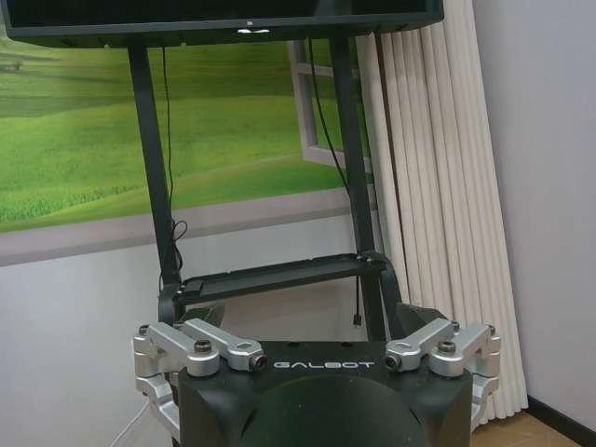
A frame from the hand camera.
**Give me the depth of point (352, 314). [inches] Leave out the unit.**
44.7

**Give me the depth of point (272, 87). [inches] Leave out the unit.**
42.1

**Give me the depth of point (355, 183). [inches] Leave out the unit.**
38.8

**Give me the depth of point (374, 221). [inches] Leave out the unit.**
44.5

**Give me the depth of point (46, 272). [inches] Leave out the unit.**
37.4

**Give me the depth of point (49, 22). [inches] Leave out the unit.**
28.7

